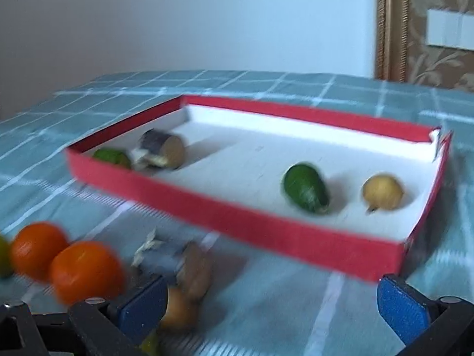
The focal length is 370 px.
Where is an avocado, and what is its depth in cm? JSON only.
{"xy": [302, 185], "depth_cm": 26.1}
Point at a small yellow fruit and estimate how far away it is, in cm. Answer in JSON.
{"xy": [382, 192], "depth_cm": 25.4}
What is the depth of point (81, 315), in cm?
7.9
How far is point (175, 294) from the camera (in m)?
0.175
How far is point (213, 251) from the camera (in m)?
0.236
